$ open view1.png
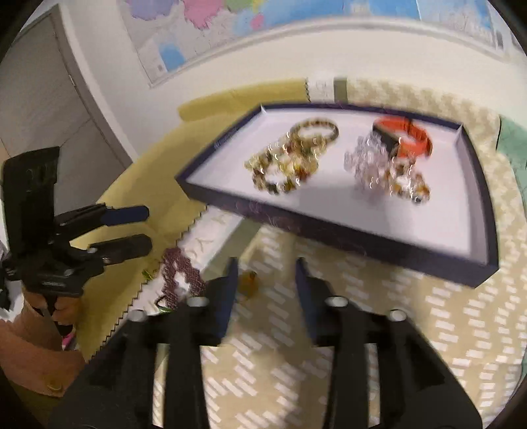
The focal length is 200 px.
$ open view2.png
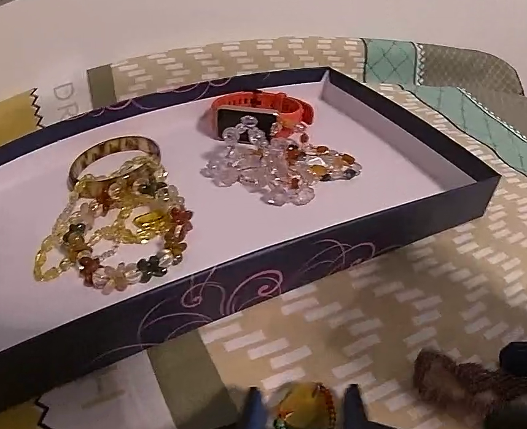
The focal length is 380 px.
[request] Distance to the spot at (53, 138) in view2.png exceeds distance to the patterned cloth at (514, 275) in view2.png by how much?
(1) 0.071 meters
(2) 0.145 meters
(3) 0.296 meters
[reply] (1)
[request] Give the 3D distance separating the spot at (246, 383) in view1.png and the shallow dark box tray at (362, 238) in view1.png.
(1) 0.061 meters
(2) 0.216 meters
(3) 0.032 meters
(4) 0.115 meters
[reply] (4)
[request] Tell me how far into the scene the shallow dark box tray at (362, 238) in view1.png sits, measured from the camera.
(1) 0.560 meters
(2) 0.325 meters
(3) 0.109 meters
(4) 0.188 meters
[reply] (3)
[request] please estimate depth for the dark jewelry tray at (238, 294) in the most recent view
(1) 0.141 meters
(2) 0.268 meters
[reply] (1)
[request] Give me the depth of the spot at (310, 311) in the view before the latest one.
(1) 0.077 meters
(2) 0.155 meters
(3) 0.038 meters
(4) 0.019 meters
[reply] (1)
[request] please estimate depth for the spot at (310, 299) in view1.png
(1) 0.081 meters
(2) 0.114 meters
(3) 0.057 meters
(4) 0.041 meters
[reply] (1)
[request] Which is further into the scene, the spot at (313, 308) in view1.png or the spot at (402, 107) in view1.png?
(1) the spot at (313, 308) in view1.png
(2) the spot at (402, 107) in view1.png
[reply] (2)
